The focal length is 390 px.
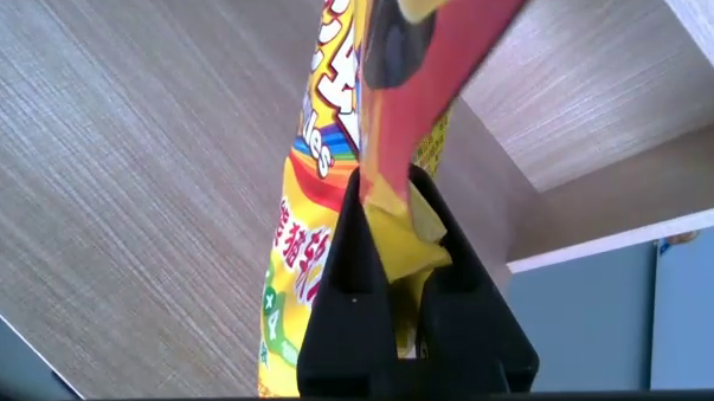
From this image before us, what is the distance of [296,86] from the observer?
36.2cm

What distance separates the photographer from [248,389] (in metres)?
0.256

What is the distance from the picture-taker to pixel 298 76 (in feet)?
1.205

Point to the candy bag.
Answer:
[330, 220]

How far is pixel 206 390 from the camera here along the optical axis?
0.799 feet

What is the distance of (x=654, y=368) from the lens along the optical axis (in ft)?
5.911
